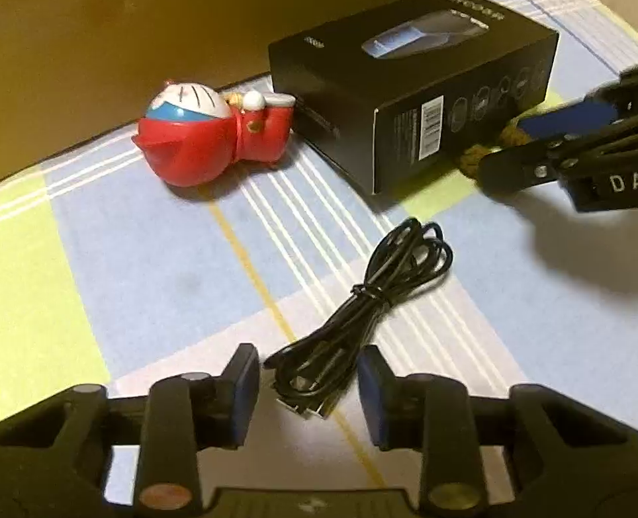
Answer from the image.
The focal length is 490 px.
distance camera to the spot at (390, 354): 19.1cm
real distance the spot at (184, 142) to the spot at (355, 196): 8.1cm
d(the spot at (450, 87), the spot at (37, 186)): 19.6cm
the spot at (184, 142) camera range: 18.5cm
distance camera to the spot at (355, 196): 22.4cm
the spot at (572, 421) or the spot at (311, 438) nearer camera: the spot at (572, 421)
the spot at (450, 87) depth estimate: 18.6cm
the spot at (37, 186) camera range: 21.3cm
